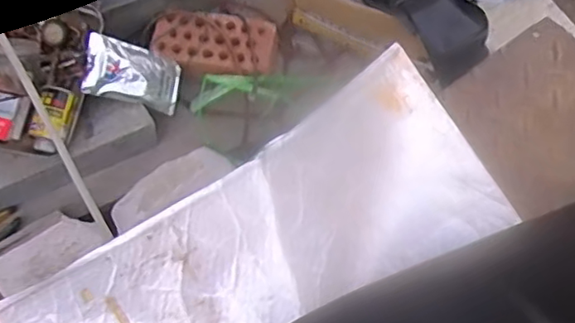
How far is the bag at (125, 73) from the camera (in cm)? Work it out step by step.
Edges: (87, 61), (179, 85)
True size ≈ 17.2 cm
Size in the image = sqrt((179 - 87)^2 + (85 - 61)^2) = 95 px
Focal length ≈ 610 px
Distance from the camera = focal length * true size / size in the image = 610 * 17.2 / 95 = 110.4 cm
